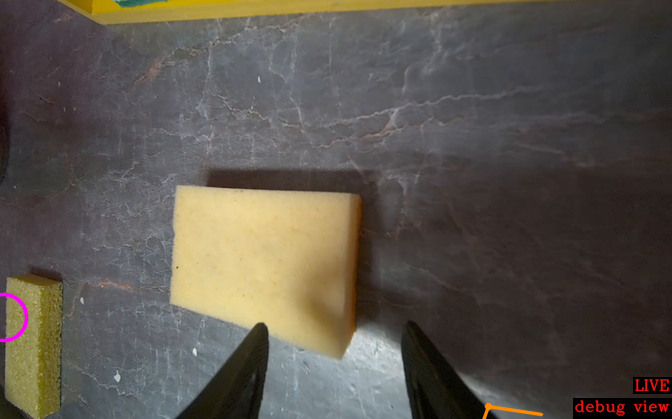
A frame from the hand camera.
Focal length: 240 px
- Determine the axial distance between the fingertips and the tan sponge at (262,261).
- The tan sponge at (262,261) is 1.3 inches ahead.
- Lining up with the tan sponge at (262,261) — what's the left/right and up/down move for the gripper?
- 1.3 inches left and 0.3 inches up to line up with the tan sponge at (262,261).
